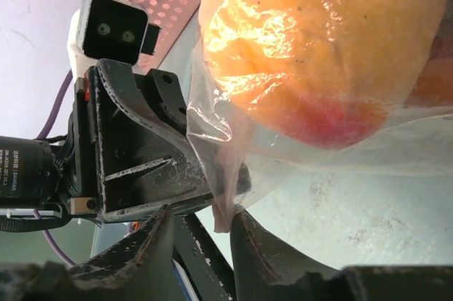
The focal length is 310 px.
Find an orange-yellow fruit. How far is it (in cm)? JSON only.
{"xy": [315, 61], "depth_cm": 9.9}
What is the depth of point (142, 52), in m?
0.24
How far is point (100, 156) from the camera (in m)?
0.18
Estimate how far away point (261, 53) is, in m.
0.11
